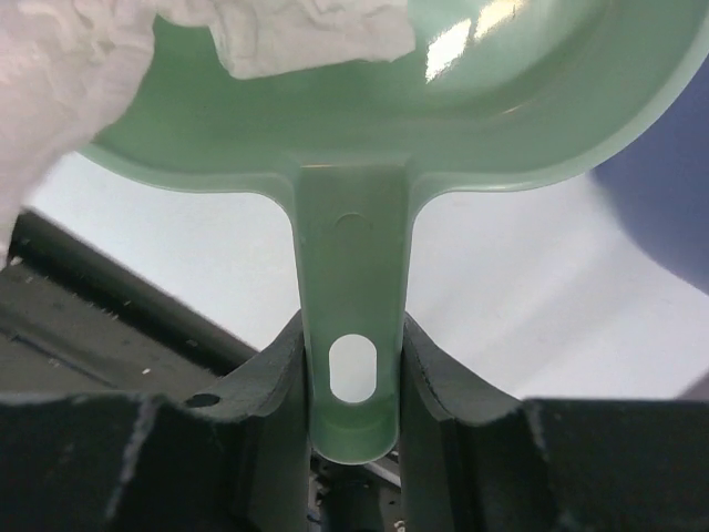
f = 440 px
From where this photo was taken, how far away is the spot at (614, 323)? Roughly is fine.
44 cm
What's the distance between the spot at (244, 337) and the spot at (466, 215)? Roughly is fine.
22 cm
how far away is the spot at (328, 210) from the camera in this shot
Roughly is fine.
10 cm
